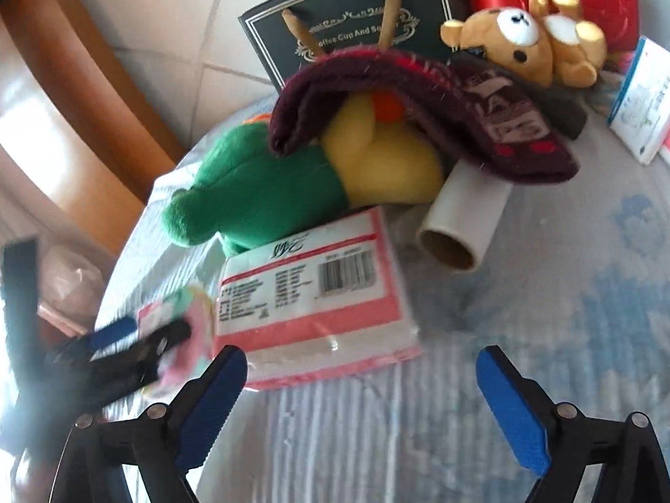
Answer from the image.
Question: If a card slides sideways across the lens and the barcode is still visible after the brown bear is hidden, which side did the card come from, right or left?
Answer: right

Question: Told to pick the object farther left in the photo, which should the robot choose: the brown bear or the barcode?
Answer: the barcode

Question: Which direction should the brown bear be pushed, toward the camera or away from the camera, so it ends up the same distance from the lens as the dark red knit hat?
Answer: toward the camera

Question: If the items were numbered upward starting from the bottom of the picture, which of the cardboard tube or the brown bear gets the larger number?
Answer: the brown bear

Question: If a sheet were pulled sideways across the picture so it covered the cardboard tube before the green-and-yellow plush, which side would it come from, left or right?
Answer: right

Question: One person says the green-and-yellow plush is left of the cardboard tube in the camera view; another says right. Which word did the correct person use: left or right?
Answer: left

